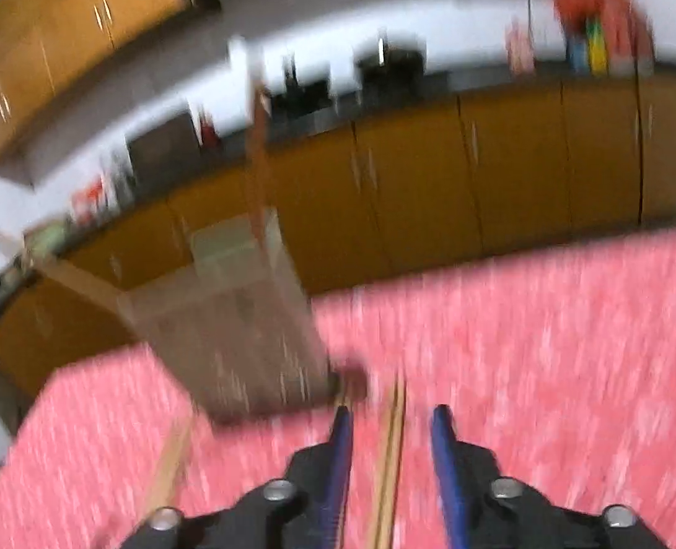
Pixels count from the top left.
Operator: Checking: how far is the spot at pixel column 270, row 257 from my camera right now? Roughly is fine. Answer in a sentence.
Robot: The camera sees the spot at pixel column 270, row 257 at a depth of 24 cm.
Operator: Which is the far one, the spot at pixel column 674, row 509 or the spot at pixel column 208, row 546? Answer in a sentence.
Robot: When the spot at pixel column 674, row 509 and the spot at pixel column 208, row 546 are compared by camera distance, the farther is the spot at pixel column 674, row 509.
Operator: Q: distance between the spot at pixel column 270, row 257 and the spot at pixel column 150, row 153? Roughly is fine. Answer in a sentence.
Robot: distance from the spot at pixel column 270, row 257 to the spot at pixel column 150, row 153 is roughly 195 cm
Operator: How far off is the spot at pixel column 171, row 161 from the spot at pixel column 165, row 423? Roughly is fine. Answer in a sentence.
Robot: The segment joining the spot at pixel column 165, row 423 and the spot at pixel column 171, row 161 has a length of 179 cm.
